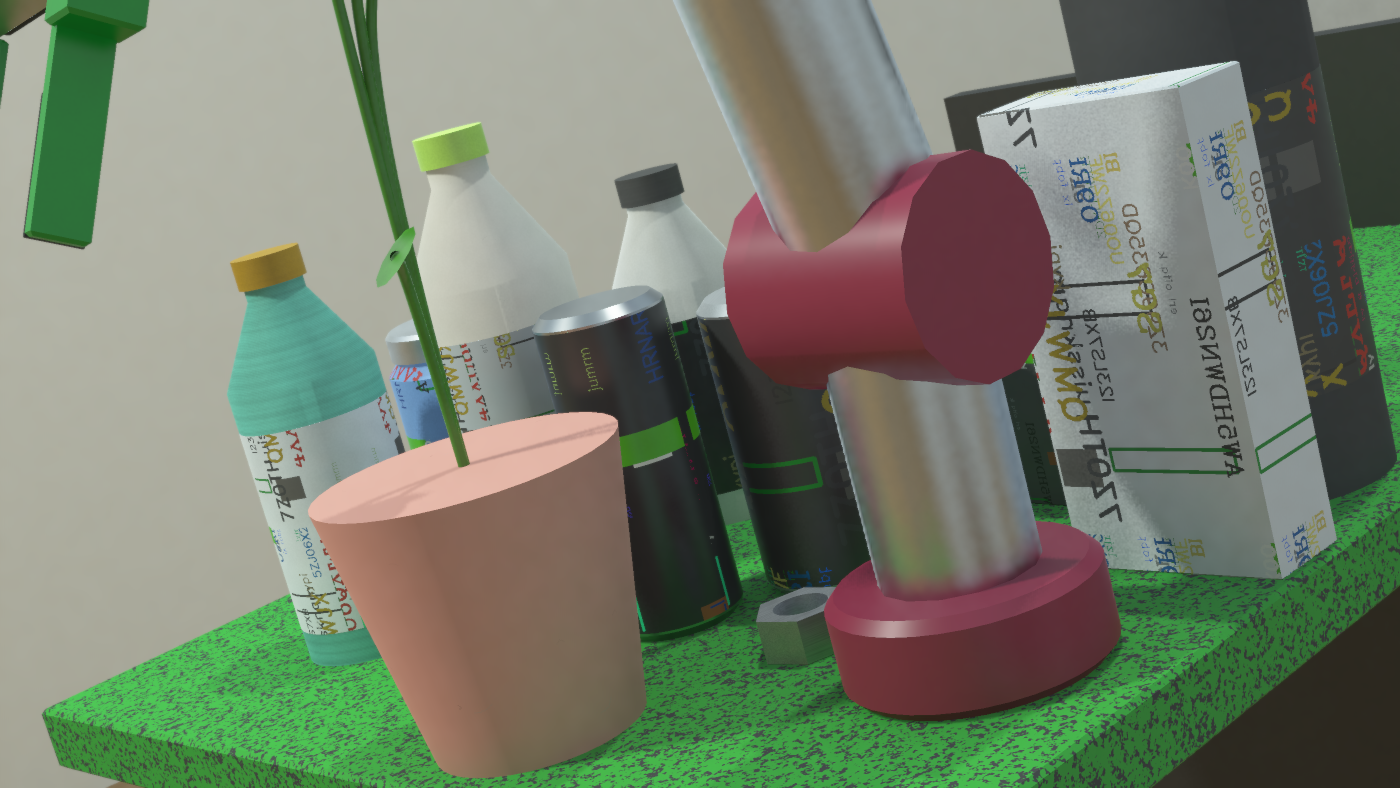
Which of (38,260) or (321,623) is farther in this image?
(38,260)

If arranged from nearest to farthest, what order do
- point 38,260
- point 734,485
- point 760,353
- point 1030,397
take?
1. point 760,353
2. point 1030,397
3. point 734,485
4. point 38,260

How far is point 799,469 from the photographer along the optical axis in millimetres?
790

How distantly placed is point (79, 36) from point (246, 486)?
325.7 cm

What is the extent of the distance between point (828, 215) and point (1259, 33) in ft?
0.66

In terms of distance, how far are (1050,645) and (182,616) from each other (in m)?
3.11

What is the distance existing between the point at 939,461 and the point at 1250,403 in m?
0.12

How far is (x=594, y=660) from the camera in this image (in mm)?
705

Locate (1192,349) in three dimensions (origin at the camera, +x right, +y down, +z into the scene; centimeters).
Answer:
(16.6, -1.5, 69.0)

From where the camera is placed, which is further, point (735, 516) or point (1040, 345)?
point (735, 516)

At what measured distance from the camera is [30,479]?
134.71 inches

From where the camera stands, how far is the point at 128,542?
138.26 inches

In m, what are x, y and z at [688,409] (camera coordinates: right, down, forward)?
(-0.004, 0.006, 0.798)

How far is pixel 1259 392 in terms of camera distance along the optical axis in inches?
27.08

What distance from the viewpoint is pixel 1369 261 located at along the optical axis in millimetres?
1116

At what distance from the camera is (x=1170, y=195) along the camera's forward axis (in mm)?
676

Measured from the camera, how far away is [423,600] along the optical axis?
2.246 ft
